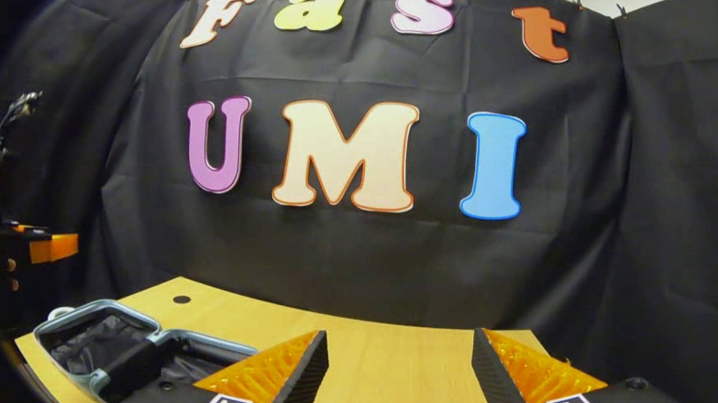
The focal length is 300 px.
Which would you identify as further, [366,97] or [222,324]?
[366,97]

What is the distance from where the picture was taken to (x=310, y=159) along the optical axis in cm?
80.9

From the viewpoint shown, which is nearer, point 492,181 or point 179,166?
point 492,181

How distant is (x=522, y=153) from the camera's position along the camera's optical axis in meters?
0.742

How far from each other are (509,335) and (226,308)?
2.684ft

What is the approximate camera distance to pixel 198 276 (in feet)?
2.891

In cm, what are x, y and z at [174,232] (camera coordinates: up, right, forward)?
(-11.3, -65.9, 88.9)

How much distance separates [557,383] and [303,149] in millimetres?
808

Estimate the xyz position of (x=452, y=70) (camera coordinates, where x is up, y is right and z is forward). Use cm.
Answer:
(45.9, 26.8, 78.2)

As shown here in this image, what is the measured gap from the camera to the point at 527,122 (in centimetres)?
74.4

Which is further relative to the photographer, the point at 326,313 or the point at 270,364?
the point at 326,313

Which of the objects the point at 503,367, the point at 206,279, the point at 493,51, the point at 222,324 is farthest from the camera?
the point at 206,279

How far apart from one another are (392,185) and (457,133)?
0.249m

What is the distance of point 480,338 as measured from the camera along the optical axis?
0.436 feet

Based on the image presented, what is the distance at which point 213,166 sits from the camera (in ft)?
2.808

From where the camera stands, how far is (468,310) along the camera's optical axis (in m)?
0.748

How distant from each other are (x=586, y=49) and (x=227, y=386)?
132.9cm

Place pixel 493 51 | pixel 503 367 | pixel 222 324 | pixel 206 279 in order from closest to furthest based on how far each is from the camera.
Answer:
pixel 503 367
pixel 222 324
pixel 493 51
pixel 206 279

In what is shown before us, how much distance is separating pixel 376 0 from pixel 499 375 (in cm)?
117.3

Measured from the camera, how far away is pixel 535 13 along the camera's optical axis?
758 millimetres

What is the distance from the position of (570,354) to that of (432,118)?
101.0 centimetres

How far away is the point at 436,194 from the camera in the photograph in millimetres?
766

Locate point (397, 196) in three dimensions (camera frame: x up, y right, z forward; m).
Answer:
(0.015, 0.101, 0.772)
